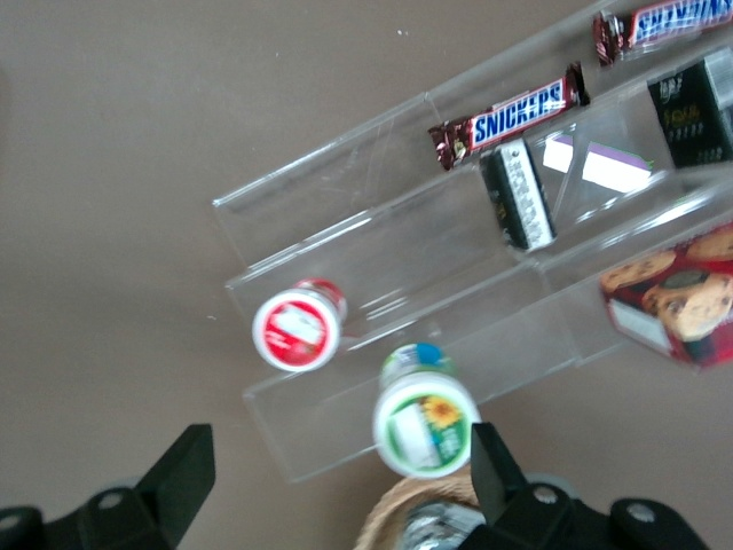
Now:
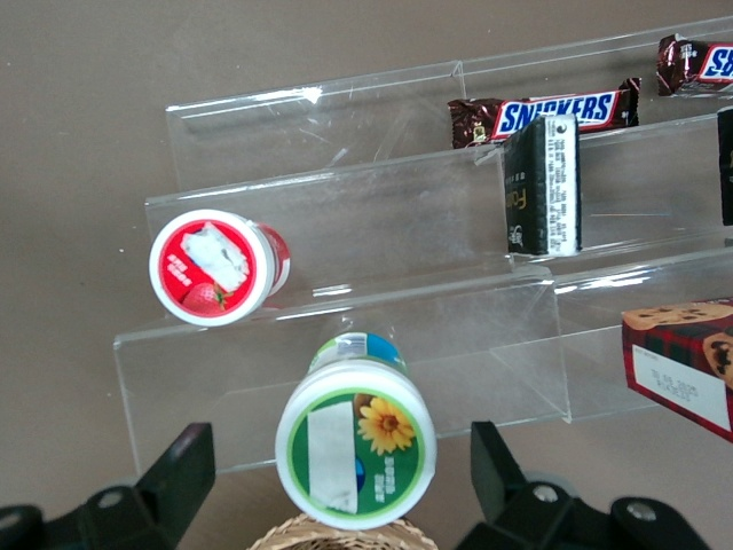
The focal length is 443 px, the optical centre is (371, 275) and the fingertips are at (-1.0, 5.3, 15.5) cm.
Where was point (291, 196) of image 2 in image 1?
[329, 250]
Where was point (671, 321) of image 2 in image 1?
[629, 278]
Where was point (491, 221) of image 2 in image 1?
[487, 223]
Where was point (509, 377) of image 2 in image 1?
[527, 345]
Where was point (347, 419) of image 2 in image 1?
[418, 413]
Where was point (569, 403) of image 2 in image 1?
[577, 351]
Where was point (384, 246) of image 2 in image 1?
[409, 267]
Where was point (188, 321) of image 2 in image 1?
[294, 371]
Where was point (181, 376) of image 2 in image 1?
[297, 405]
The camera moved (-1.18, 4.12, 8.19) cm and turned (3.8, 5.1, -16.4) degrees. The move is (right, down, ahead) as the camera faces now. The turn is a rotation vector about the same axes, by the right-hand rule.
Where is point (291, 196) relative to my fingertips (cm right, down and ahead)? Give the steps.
Match in image 1: (329, 250)
Lens distortion: small
With the camera's turn undone = (329, 250) rotated by (-3.8, -5.1, 16.4) degrees = (294, 262)
Parallax in y = 262 - 196 = 66 px
Pixels from centre = 262 - 275 = -13 px
Depth = (focal length · move down - pixels from centre · move ahead) / parallax = (443 · 4.12 - (-13) · 8.19) / 66 = (1825.16 - (-106.47)) / 66 = 1931.63 / 66 = 29.3 cm
Right of the camera = (x - centre x) · depth / focal length = (291 - 371) · 29.3 / 443 = -5.3 cm
Down from the camera = (y - centre y) · depth / focal length = (196 - 275) · 29.3 / 443 = -5.2 cm
From the fingertips = (right, down, depth) - fingertips = (-5.3, -5.2, 29.3) - (-1.0, 5.3, 15.5) = (-4.3, -10.5, 13.8) cm
Between the fingers? no
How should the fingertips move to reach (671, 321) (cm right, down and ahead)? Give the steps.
Match in image 1: (629, 278)
Lens distortion: small
With the camera's turn undone = (629, 278) rotated by (-3.8, -5.1, 16.4) degrees = (566, 371)
Parallax in x = 566 - 671 = -105 px
Pixels from centre = 566 - 371 = 195 px
Depth = (focal length · move right - pixels from centre · move ahead) / parallax = (443 · (-1.18) - 195 · 8.19) / (-105) = (-522.74 - 1597.05) / (-105) = -2119.79 / (-105) = 20.2 cm
Right of the camera ≈ 13.9 cm
Down from the camera ≈ 2.1 cm
From the fingertips = (right, down, depth) - fingertips = (13.9, 2.1, 20.2) - (-1.0, 5.3, 15.5) = (14.9, -3.2, 4.7) cm
Between the fingers? no
